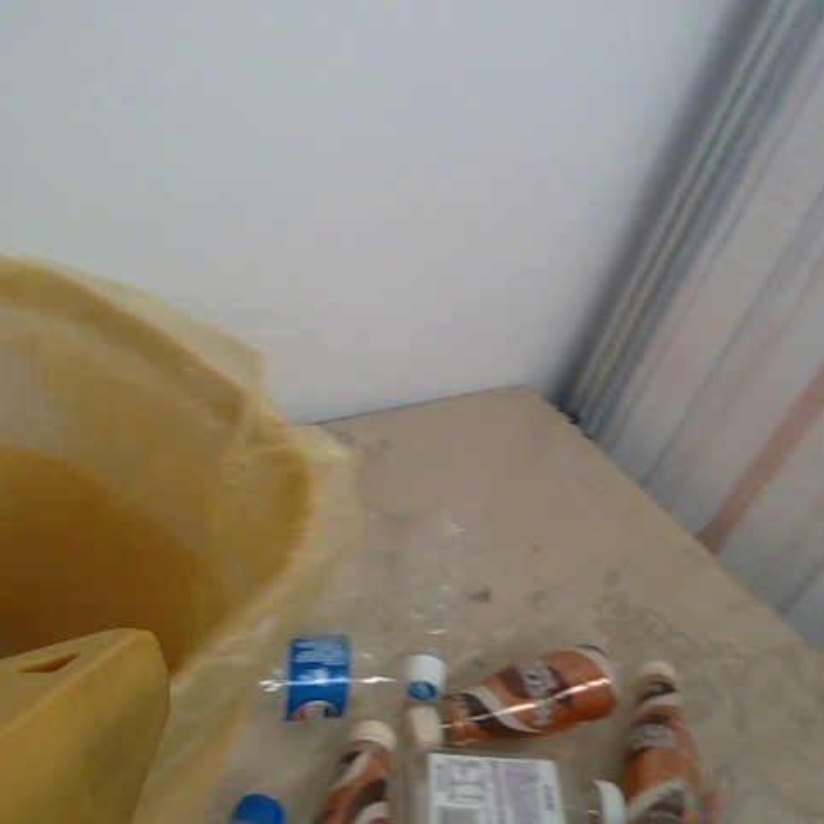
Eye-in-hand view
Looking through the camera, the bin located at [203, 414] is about 0.285 m away.
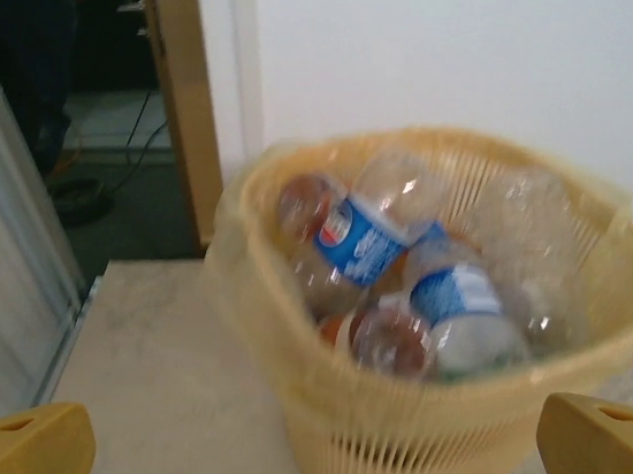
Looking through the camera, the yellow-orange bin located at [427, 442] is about 0.250 m away.
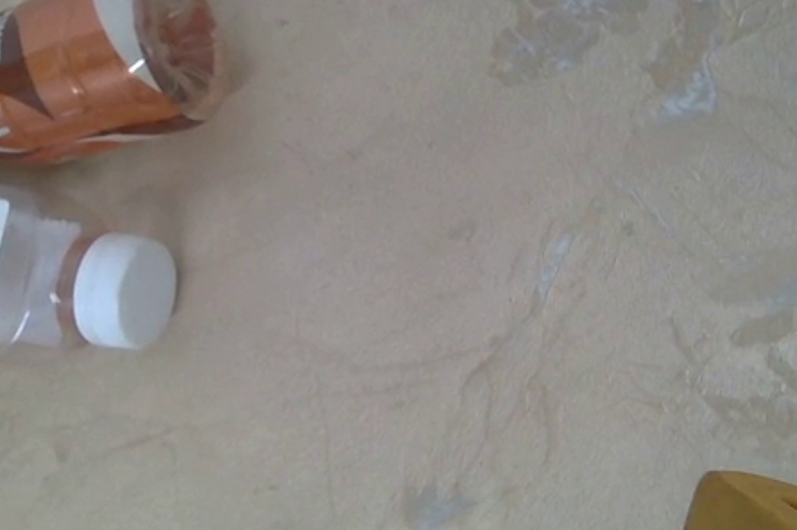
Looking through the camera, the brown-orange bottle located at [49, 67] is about 0.228 m away.
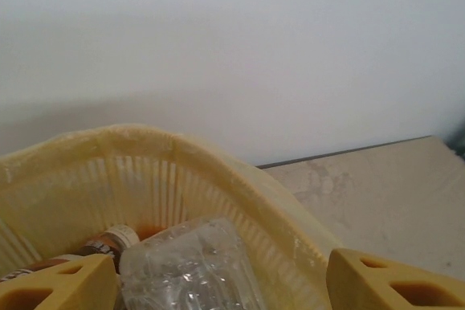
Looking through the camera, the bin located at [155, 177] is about 0.216 m away.
